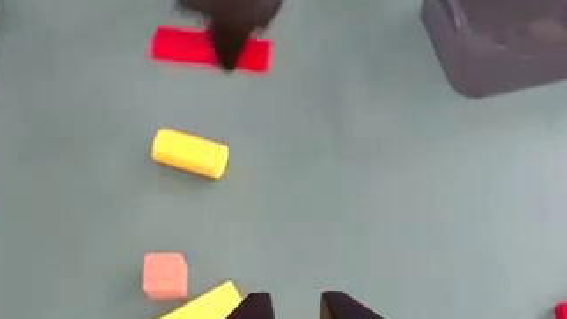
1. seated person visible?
Nope.
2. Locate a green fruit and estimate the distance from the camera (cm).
I can't spot any green fruit.
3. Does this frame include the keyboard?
Nope.
